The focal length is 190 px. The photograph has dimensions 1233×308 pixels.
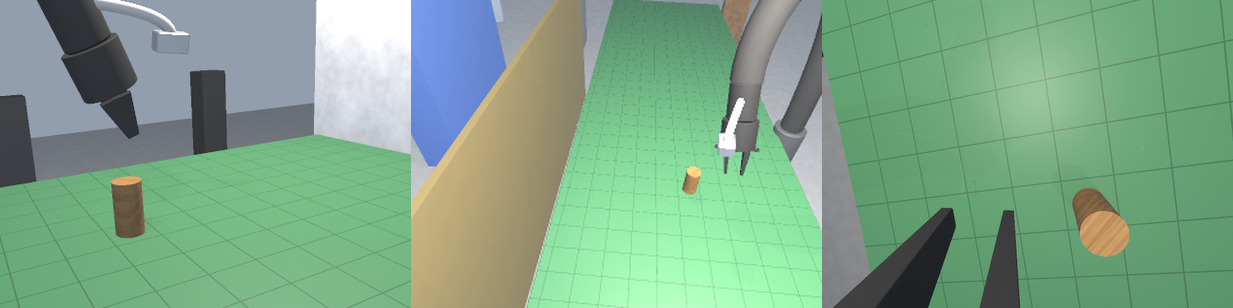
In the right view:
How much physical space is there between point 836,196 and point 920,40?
53.73 inches

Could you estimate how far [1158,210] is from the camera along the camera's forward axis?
187 millimetres

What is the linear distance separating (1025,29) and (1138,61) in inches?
4.54

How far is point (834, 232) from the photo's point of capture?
1101 millimetres

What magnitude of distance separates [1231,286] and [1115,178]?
15.1 centimetres

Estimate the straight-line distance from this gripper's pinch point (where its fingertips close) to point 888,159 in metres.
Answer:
0.19

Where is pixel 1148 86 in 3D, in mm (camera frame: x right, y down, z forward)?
(115, -65, 179)

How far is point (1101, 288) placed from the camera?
20.2 centimetres

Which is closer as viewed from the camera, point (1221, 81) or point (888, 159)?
point (1221, 81)

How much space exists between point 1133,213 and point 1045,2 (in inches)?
9.02

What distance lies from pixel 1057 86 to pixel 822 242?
65.95 inches

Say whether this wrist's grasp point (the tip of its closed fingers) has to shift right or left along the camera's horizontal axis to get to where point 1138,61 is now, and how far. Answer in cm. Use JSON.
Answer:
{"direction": "right", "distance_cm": 13.3}

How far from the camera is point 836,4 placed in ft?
0.72

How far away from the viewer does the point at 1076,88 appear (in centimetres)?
18.9

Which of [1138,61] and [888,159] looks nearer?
[1138,61]

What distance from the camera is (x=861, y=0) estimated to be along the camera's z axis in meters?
0.21

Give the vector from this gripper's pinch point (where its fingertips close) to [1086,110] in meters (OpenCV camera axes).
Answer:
(0.087, -0.079, 0.085)

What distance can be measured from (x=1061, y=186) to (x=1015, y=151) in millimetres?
63

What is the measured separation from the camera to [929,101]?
0.699 ft

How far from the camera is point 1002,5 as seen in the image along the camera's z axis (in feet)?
0.63

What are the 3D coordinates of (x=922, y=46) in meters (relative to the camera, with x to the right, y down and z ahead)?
(-0.117, -0.120, 0.209)

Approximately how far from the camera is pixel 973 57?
0.20 metres

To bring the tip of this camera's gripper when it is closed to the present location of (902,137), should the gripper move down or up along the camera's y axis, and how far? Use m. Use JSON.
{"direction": "up", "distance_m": 0.055}

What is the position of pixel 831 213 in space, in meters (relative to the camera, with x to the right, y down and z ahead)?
(-1.139, 0.346, 1.093)
